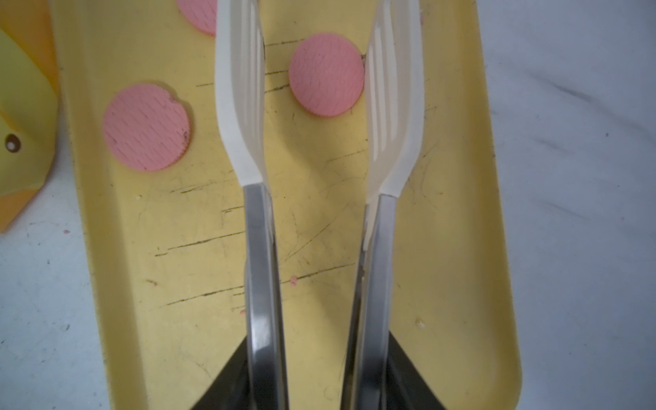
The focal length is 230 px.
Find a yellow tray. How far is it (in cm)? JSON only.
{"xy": [162, 221], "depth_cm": 12.2}
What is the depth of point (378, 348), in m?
0.062
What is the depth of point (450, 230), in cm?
13.7
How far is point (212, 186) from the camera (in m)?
0.124
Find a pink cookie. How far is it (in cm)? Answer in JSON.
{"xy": [144, 120], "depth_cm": 11.8}
